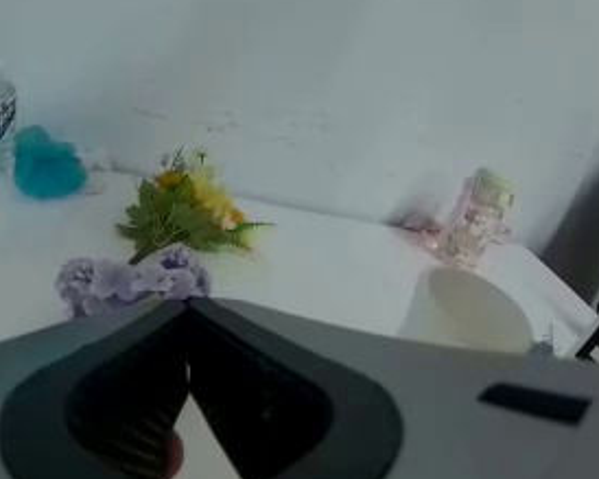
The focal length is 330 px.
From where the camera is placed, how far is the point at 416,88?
58.3 centimetres

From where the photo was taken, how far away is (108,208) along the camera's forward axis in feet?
1.45

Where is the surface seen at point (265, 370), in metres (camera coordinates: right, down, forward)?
(-0.007, 0.032, 0.084)

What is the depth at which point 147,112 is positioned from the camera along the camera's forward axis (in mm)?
502

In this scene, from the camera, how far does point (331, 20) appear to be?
1.588 ft

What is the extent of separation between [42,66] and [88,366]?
61.3 cm

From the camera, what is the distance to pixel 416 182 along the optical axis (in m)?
0.69

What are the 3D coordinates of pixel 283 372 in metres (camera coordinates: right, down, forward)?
(-0.003, 0.031, 0.081)

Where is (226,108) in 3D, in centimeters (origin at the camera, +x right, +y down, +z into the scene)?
(-11.8, -22.2, 53.0)

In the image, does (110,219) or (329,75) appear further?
(329,75)

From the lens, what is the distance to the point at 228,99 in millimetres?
522

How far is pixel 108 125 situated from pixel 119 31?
0.18 metres

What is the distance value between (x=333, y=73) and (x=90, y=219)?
18.19 inches

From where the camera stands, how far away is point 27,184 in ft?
1.24

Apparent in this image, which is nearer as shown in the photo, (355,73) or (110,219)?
(110,219)

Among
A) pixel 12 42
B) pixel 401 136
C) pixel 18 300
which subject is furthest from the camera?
pixel 401 136

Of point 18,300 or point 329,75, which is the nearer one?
point 18,300

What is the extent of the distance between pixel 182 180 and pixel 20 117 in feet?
1.25

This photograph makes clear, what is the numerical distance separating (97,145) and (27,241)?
26.8 cm

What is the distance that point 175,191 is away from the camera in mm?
426

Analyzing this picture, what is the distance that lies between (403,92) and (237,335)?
602 millimetres

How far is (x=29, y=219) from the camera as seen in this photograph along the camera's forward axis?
353 mm

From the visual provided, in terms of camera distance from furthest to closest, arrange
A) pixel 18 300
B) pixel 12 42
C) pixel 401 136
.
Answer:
pixel 401 136 → pixel 12 42 → pixel 18 300
